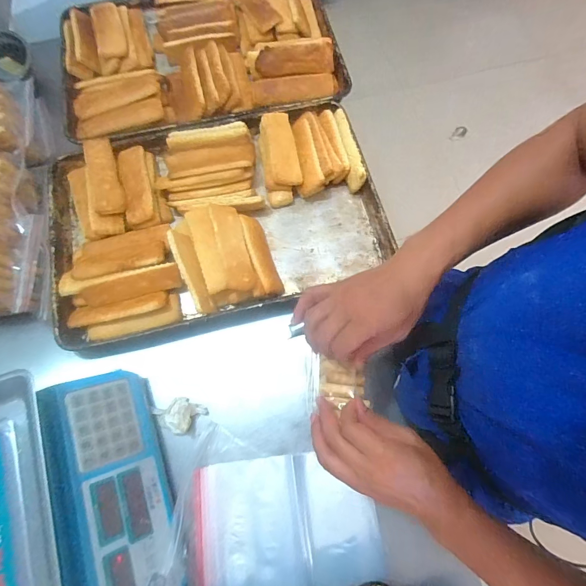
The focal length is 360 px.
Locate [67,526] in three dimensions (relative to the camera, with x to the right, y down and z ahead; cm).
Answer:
(-28.7, 29.8, 46.0)

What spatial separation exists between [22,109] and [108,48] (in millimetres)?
247

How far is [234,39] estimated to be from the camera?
83.5 centimetres

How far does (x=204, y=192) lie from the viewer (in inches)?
27.45

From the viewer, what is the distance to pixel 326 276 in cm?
67.0

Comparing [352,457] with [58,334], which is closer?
[352,457]

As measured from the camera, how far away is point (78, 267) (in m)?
0.629

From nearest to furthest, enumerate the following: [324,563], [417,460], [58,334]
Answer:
[417,460] → [324,563] → [58,334]

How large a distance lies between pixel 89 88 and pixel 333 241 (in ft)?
2.026

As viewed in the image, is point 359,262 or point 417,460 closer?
point 417,460

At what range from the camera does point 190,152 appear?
28.15 inches

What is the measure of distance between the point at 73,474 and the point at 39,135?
2.235ft

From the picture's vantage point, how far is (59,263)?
2.170 ft

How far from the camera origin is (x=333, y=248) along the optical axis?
2.254 ft

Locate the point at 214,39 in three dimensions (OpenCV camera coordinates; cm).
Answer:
(-17.6, -57.0, 81.2)

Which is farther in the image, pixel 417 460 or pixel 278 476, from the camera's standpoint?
pixel 278 476

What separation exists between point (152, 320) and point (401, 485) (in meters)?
0.476

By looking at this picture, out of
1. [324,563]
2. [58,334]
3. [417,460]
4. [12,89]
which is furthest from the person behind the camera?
[12,89]

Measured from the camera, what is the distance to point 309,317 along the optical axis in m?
0.410

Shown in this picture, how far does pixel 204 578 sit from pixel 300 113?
0.827 meters

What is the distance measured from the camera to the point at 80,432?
520mm

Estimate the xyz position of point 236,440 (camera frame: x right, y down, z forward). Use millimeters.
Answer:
(-91, 241, 589)

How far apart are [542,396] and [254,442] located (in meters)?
0.431
